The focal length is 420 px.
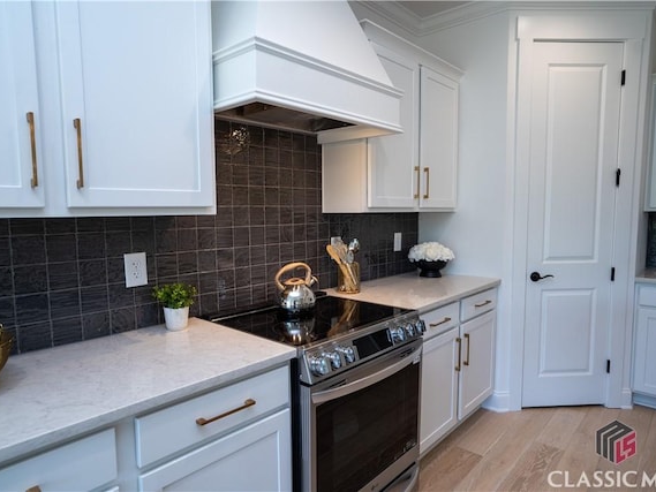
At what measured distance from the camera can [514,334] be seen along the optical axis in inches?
107

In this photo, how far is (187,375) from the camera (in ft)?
3.82

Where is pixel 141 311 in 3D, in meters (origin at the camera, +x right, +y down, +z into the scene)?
(-0.73, 0.26, 1.63)

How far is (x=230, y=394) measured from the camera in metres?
1.22

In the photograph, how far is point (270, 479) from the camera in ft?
4.45

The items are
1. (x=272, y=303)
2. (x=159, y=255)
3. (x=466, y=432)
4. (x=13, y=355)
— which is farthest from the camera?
(x=466, y=432)

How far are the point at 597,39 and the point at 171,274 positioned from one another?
281cm

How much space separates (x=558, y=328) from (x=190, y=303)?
234 centimetres

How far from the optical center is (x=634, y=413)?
276 centimetres

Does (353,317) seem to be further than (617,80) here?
No

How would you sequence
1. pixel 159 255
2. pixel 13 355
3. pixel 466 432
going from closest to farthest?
pixel 13 355 < pixel 159 255 < pixel 466 432

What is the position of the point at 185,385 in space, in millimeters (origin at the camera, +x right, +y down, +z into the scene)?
(-376, 366, 1101)

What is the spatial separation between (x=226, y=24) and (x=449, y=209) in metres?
1.86

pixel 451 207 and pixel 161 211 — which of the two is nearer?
pixel 161 211

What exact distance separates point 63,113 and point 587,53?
2.86m

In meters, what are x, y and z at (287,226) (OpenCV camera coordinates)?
(-0.21, -0.10, 2.18)

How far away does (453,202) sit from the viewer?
2859mm

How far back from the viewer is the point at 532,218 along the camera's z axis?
2.69m

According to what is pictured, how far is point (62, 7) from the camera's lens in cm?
108

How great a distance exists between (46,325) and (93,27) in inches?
37.2

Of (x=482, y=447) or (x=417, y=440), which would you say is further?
(x=482, y=447)

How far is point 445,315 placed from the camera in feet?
7.13

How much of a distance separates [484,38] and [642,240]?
1793 mm
